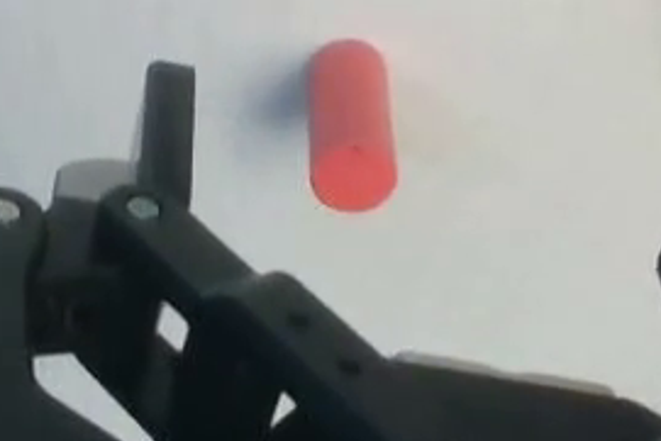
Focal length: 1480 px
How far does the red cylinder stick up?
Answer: It's 6.2 cm tall.
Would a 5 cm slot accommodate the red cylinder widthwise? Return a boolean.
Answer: true
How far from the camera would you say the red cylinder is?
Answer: Looks like 47.5 cm.
